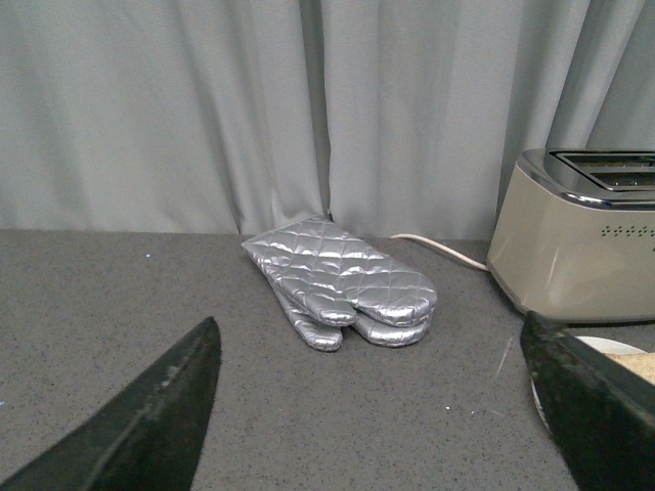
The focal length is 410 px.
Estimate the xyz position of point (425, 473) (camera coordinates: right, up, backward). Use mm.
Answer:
(85, -193, -354)

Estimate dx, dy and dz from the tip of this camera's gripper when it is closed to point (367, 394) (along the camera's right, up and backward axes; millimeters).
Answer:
(32, -130, -321)

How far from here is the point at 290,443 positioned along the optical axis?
0.37 metres

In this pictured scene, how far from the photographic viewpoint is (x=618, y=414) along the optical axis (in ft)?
0.23

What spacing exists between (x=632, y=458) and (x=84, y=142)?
2.305ft

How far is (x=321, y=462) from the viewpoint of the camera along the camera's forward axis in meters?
0.36

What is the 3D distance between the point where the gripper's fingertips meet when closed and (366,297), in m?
0.39

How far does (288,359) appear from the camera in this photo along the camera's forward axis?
18.14 inches

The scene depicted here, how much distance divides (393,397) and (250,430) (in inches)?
5.79

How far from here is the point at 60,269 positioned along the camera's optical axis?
0.59m

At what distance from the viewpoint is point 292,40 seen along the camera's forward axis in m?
0.52

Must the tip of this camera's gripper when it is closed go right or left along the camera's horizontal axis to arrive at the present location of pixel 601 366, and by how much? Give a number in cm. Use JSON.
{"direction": "right", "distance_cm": 4.1}

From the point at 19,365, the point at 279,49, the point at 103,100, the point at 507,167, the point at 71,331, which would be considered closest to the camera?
the point at 19,365

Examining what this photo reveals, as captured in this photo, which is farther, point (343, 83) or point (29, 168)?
point (29, 168)

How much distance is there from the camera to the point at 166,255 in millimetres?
628

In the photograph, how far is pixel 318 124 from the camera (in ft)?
1.96

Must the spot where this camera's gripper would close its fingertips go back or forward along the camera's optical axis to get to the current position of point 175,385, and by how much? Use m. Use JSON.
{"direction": "back", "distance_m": 0.027}

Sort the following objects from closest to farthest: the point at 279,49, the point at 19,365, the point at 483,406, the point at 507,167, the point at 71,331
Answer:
the point at 483,406 → the point at 19,365 → the point at 71,331 → the point at 279,49 → the point at 507,167

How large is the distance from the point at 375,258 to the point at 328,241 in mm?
75

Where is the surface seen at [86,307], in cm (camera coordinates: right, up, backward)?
(-31.1, -7.2, -52.3)

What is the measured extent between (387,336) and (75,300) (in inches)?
16.05

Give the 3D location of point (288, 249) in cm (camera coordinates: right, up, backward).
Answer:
(-5.6, 0.4, -58.4)

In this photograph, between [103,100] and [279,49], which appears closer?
[279,49]

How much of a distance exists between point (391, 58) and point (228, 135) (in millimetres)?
254

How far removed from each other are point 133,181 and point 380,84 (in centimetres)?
40.2

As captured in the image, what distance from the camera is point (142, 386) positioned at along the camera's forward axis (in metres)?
0.07

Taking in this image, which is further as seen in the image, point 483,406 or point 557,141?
point 557,141
